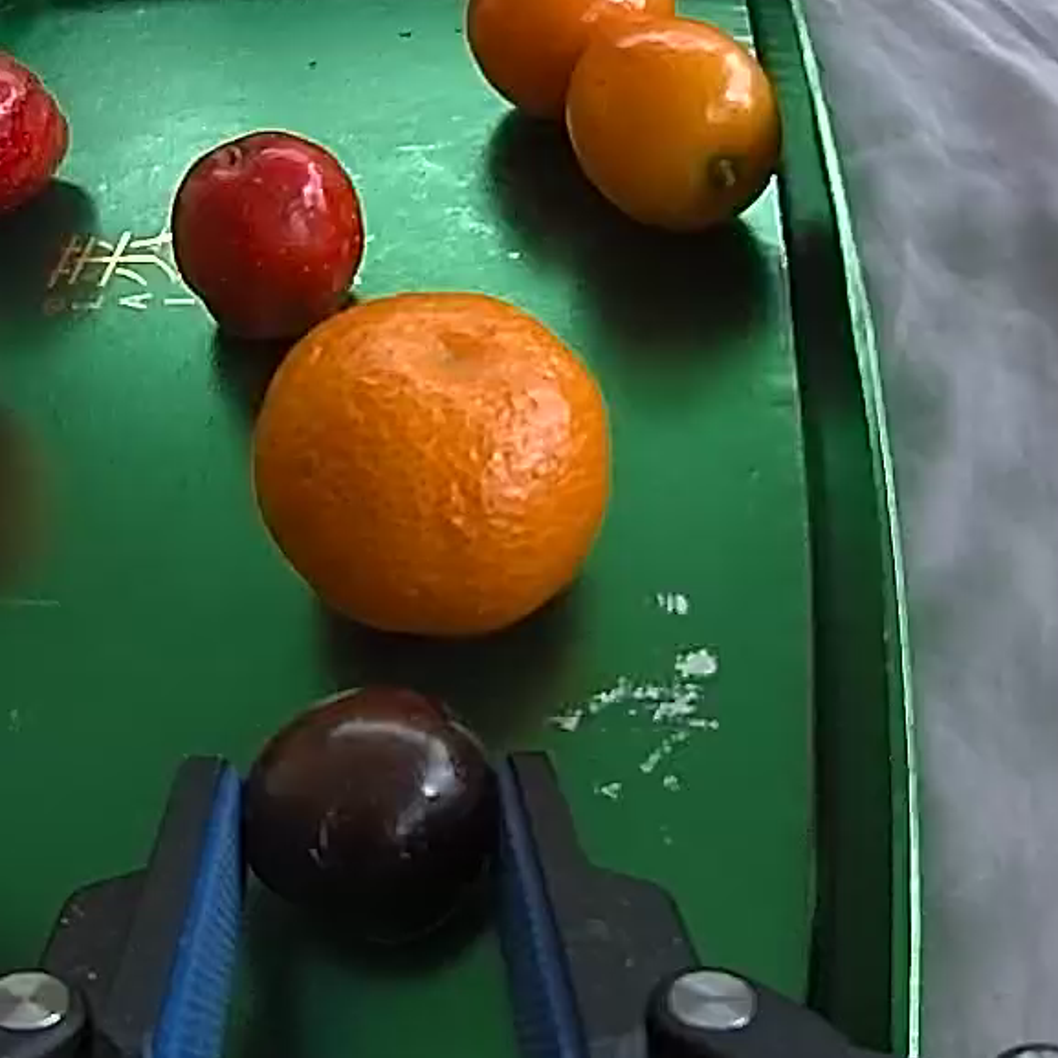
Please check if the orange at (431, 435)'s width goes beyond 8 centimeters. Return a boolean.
False
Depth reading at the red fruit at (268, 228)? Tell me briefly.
Roughly 17.2 centimeters.
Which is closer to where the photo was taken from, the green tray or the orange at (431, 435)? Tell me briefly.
That would be the orange.
